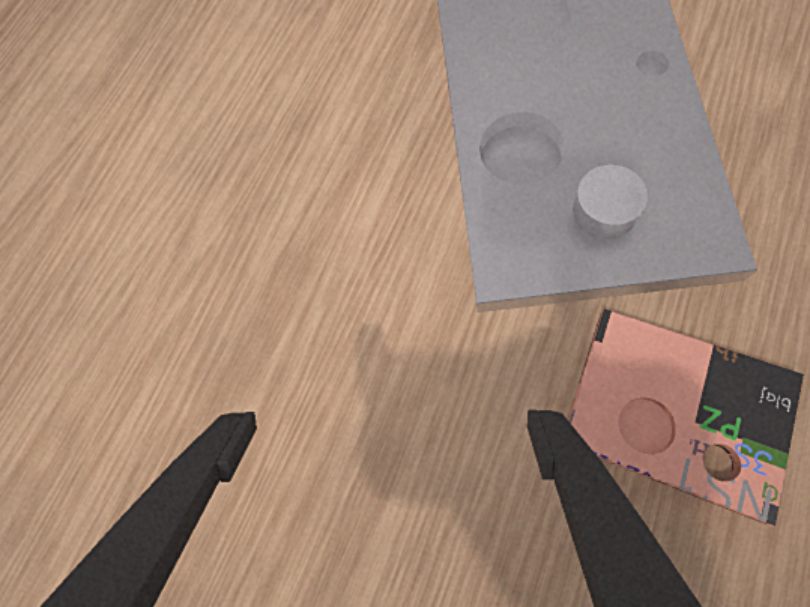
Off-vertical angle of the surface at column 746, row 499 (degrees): 90
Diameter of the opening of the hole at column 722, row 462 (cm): 1.3
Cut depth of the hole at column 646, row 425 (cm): 0.5
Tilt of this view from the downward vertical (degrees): 19
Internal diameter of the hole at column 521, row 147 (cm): 3.9
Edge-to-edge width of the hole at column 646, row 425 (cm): 2.1
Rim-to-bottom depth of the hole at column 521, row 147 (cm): 1.1
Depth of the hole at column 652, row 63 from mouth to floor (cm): 0.5
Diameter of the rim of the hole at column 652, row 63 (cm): 1.5
